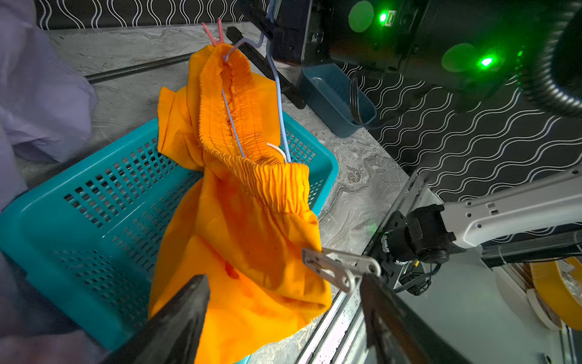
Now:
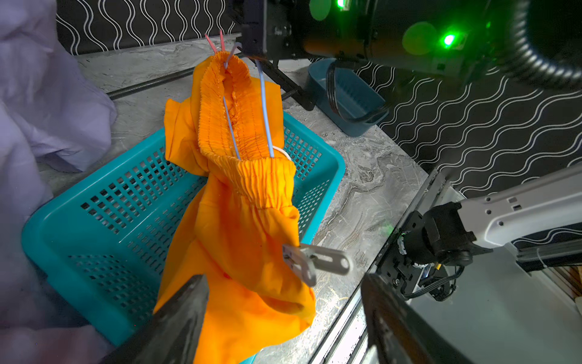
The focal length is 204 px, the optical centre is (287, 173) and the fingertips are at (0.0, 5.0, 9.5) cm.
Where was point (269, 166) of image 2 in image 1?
[289, 171]
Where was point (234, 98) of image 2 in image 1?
[233, 92]
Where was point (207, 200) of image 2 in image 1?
[207, 197]
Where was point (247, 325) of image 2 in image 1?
[250, 324]
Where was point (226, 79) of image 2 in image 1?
[224, 72]
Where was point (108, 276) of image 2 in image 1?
[94, 274]
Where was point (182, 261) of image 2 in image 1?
[181, 260]
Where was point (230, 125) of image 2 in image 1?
[231, 121]
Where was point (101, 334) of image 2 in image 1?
[91, 337]
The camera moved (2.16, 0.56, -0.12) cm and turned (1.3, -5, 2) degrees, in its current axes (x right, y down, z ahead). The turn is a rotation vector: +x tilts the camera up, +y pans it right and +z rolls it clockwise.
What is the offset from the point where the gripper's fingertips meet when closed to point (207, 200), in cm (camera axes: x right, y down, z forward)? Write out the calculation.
In image 1: (207, 197)
Lens distortion: small
With the camera's turn undone = (207, 197) rotated by (-1.3, 5, -2) degrees = (228, 203)
Shift in x = 228 − 207 = 21 px
Pixels from centre = 228 − 287 = -59 px
Depth = (focal length × move right − pixels from centre × move ahead) / shift = (204 × 2.16 − (-59) × (-0.12)) / 21 = (440.64 − 7.08) / 21 = 433.56 / 21 = 20.6 cm
Right of the camera = (x − centre x) × depth / focal length = (207 − 287) × 20.6 / 204 = -8.1 cm
Down from the camera = (y − centre y) × depth / focal length = (200 − 173) × 20.6 / 204 = 2.7 cm
Offset = (right, down, depth) − fingertips = (-8.1, 2.7, 20.6) − (0.0, 5.0, 9.5) = (-8.1, -2.3, 11.1) cm
Between the fingers? no
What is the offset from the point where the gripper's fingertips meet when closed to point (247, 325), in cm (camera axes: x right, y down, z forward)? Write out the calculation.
In image 1: (250, 324)
Lens distortion: small
With the camera's turn undone = (250, 324) rotated by (-1.3, 5, -2) degrees = (273, 330)
Shift in x = 273 − 247 = 26 px
Pixels from centre = 273 − 287 = -14 px
Depth = (focal length × move right − pixels from centre × move ahead) / shift = (204 × 2.16 − (-14) × (-0.12)) / 26 = (440.64 − 1.68) / 26 = 438.96 / 26 = 16.9 cm
Right of the camera ≈ -3.3 cm
Down from the camera ≈ 11.9 cm
Offset = (right, down, depth) − fingertips = (-3.3, 11.9, 16.9) − (0.0, 5.0, 9.5) = (-3.3, 6.9, 7.4) cm
Between the fingers? no
